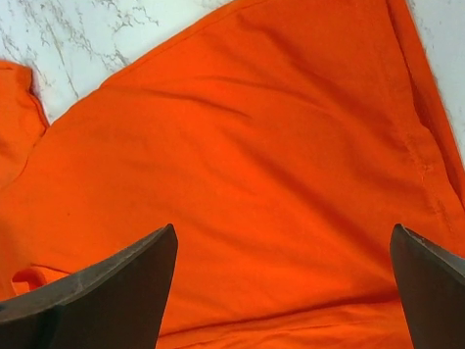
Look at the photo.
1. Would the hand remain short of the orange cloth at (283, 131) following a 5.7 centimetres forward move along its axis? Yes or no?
Yes.
